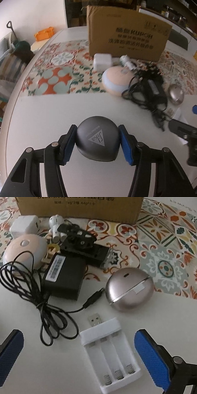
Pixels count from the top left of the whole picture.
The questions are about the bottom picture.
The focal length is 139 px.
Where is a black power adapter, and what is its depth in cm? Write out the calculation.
Location: (65, 277)
Endpoints: (57, 297), (69, 256)
Size in the image = sqrt((69 - 57)^2 + (297 - 256)^2) = 43 px
Real size: about 5.0 cm
Depth = focal length * real size / size in the image = 139 * 5.0 / 43 = 16.2 cm
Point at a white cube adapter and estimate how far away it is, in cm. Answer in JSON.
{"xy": [24, 226], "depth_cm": 19.8}
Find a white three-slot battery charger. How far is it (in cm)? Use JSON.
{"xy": [109, 358], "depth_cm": 13.3}
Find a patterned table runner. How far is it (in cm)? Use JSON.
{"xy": [189, 245], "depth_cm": 20.5}
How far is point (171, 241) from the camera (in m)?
0.208
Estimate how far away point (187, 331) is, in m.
0.141
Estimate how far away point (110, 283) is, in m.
0.153
